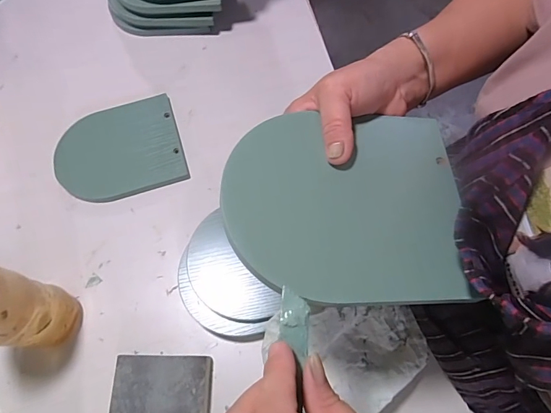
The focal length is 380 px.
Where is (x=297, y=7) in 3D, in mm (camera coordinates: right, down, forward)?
(37, -337, 656)

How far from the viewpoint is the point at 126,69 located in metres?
0.636

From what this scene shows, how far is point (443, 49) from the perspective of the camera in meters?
0.327

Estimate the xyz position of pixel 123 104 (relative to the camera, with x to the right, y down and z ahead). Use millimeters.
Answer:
(-226, -152, 579)

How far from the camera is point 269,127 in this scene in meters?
0.274

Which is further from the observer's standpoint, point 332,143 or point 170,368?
point 170,368

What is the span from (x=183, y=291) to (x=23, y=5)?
612 mm

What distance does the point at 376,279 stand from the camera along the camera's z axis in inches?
9.31

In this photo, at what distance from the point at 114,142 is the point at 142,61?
0.174 m

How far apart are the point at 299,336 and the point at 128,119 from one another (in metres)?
0.462

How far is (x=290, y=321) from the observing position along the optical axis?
0.715 ft

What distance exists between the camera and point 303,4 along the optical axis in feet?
2.151

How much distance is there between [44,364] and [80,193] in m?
0.216

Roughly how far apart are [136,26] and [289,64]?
258 millimetres

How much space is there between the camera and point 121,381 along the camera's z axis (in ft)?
1.346

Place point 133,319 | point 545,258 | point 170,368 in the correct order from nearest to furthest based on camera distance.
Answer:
point 545,258 < point 170,368 < point 133,319

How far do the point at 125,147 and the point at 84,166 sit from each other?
0.060 meters

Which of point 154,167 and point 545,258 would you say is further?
point 154,167

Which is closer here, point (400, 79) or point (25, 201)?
point (400, 79)

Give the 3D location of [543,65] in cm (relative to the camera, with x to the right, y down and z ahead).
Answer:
(18.0, -9.5, 25.6)

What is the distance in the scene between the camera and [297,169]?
0.263 m

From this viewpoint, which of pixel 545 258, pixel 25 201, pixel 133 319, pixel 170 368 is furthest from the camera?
pixel 25 201

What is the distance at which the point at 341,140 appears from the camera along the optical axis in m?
0.267
